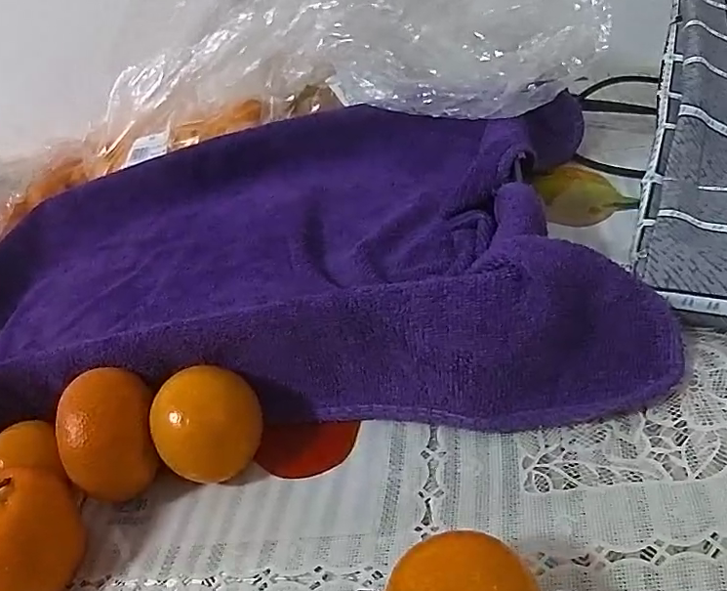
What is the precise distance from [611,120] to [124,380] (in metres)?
0.300

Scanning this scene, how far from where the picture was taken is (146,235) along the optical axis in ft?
1.165

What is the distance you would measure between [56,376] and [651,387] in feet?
0.632

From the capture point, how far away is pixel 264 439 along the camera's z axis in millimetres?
183

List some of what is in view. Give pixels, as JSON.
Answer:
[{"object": "purple towel", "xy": [299, 281]}]

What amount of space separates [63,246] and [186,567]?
1.001 ft

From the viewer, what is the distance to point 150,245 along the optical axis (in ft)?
1.114

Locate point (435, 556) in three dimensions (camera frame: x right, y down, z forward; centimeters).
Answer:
(1.2, 4.7, 10.0)

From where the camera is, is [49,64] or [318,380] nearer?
[318,380]

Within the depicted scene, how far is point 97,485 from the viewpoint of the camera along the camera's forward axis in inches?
6.38

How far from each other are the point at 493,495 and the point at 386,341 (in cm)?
5.0

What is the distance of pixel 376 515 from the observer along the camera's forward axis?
14.6 cm

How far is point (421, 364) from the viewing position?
0.160m

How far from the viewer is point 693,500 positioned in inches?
4.81

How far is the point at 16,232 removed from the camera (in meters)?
0.376

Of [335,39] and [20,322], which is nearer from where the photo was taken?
[20,322]

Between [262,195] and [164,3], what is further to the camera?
[164,3]

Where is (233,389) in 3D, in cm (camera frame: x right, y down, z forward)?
(-3.8, 2.5, 16.9)
